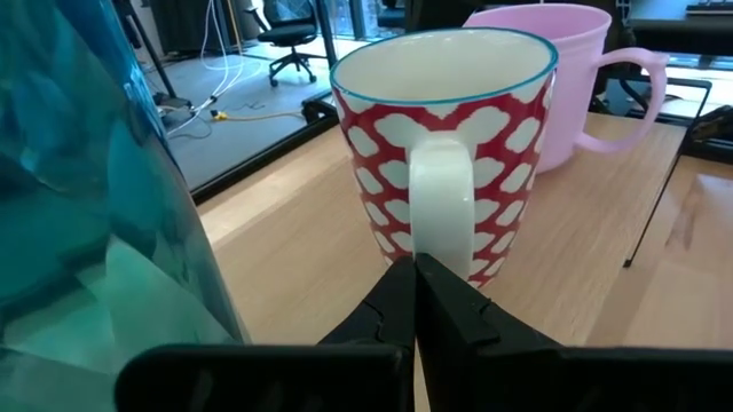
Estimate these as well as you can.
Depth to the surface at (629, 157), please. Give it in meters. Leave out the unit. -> 0.255
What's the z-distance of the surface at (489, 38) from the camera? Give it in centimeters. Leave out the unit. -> 16.4
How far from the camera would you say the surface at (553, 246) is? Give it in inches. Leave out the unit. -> 7.9
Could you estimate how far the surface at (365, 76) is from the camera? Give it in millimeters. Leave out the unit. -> 163
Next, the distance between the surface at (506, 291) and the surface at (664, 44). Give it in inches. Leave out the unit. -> 33.9
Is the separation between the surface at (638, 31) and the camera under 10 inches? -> Nope
